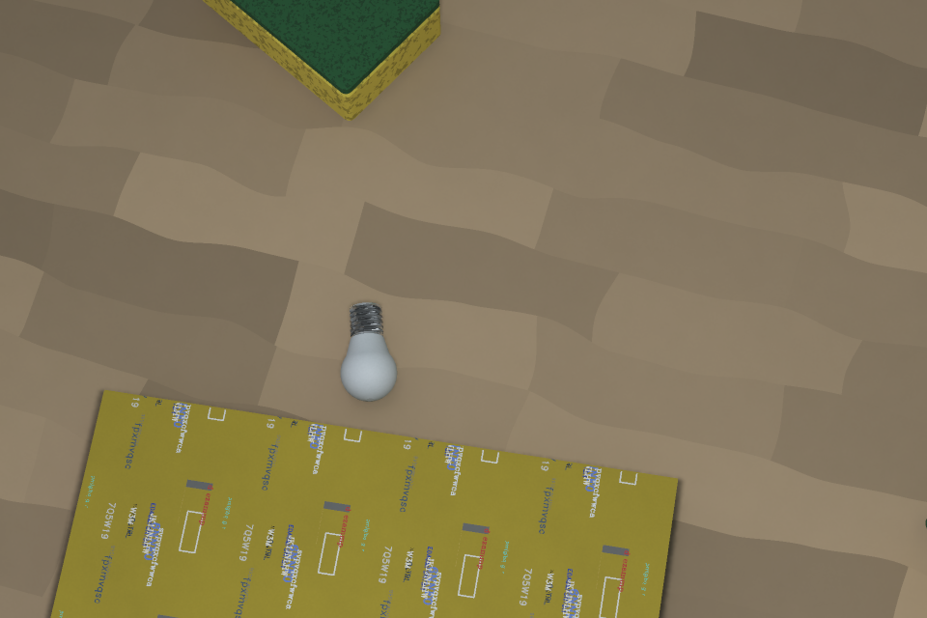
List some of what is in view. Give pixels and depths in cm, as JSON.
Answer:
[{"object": "bulb", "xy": [368, 355], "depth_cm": 97.2}]

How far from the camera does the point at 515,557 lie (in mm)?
937

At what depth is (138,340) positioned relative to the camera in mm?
1001

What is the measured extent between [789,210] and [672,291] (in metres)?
0.06

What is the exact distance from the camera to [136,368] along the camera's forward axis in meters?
1.00

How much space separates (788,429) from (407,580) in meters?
0.17

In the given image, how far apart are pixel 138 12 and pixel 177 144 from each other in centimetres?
6.8

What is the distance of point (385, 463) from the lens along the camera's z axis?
952 mm

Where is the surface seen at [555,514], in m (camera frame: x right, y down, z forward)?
(0.036, 0.081, 0.943)

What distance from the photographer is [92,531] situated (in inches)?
37.12

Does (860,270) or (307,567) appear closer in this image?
(307,567)

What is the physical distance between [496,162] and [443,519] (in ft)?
0.56

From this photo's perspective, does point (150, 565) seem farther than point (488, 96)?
No

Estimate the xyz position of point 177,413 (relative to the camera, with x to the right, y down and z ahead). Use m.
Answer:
(-0.115, 0.042, 0.960)

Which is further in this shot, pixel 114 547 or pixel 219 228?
pixel 219 228

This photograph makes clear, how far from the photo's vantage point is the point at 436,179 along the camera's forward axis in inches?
40.40

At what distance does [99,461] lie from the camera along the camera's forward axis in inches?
37.54

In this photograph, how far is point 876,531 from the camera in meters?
0.97
